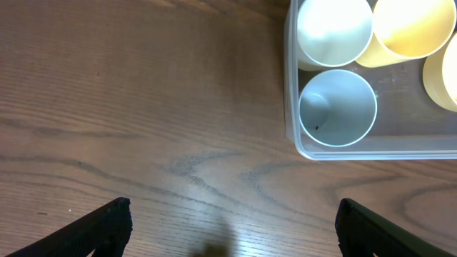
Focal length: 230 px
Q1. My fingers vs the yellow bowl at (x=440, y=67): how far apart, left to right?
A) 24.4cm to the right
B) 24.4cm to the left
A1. A

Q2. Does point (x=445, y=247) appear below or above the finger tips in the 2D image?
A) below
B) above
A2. A

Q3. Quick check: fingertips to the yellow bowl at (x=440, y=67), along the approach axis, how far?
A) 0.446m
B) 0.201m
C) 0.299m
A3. B

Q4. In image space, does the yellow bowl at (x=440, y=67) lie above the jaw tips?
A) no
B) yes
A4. B

